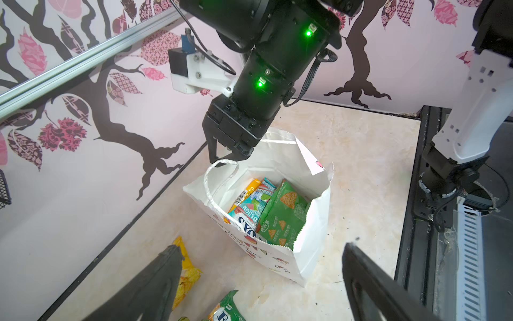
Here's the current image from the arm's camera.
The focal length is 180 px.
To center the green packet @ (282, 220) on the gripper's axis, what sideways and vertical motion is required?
right: 5.3 cm, then down: 20.7 cm

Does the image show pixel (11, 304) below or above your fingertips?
below

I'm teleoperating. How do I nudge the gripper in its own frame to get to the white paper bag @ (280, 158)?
right: 5.0 cm, then down: 9.6 cm, then forward: 27.8 cm

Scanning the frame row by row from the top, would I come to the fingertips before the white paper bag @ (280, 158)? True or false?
false

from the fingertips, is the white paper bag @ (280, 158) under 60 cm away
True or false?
true

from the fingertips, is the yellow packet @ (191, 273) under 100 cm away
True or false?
true

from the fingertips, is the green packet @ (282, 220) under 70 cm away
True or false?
true

